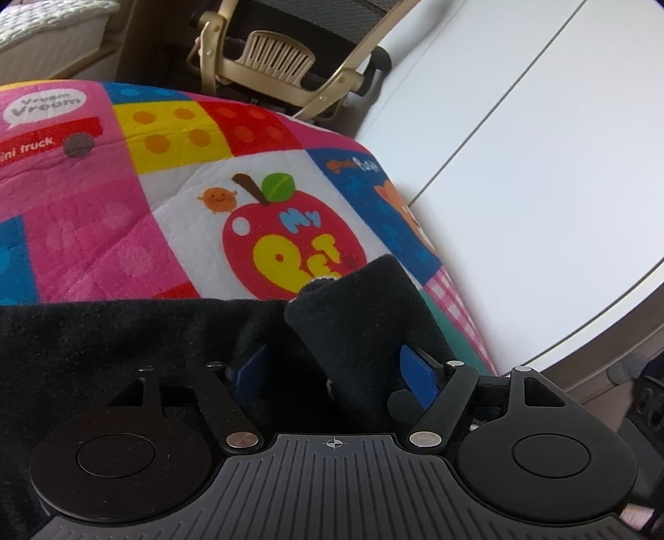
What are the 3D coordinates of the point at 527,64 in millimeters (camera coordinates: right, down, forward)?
(335, -365, 370)

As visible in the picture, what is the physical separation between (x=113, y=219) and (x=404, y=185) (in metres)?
0.576

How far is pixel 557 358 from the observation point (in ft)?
0.957

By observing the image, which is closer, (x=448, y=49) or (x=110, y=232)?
(x=110, y=232)

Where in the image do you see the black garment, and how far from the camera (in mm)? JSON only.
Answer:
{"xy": [125, 345], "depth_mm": 124}

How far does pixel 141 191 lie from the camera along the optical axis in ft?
0.622

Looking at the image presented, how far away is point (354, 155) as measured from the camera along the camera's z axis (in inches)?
15.71

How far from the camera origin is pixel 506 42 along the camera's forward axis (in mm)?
409

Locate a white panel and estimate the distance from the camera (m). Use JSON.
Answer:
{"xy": [540, 146], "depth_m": 0.356}

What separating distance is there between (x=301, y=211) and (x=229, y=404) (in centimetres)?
21.9

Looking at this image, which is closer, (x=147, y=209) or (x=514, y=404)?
(x=514, y=404)

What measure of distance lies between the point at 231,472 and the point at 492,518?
0.049m

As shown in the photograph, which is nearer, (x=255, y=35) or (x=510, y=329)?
(x=510, y=329)

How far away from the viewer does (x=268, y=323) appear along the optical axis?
15.3cm

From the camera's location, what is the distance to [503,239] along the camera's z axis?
402mm

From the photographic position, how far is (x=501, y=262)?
0.398 meters

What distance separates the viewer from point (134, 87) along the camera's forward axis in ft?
0.770

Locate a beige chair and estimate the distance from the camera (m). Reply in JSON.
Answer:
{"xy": [270, 54], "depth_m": 0.670}

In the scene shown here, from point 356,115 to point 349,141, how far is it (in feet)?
1.915

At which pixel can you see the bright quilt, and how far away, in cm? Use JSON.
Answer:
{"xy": [104, 216], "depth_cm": 16.4}

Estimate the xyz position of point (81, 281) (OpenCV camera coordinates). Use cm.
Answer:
(-14.6, 0.4, 13.7)
